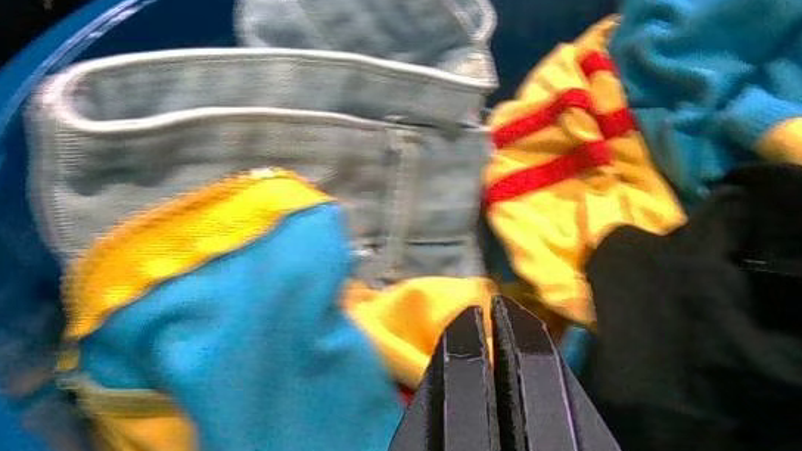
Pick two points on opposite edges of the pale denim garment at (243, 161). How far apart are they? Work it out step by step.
Actual size ≈ 14.0 cm
Edge pixels: (32, 151), (478, 173)
Size in the image = sqrt((478 - 32)^2 + (173 - 151)^2) = 447 px
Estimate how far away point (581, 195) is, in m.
0.245
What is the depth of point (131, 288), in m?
0.142
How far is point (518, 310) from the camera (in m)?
0.105
